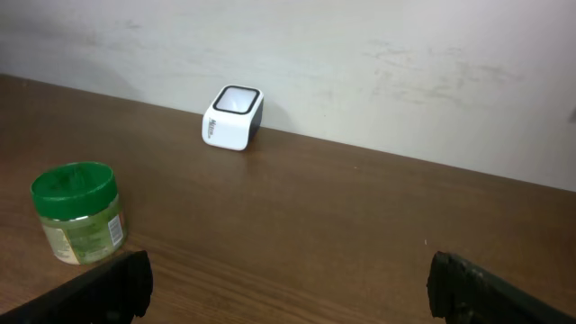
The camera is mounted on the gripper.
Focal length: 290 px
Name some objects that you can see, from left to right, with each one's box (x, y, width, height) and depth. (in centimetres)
1. green lidded jar: [31, 162, 96, 103]; 26.0 cm
2. white barcode scanner: [202, 86, 62, 64]; 52.6 cm

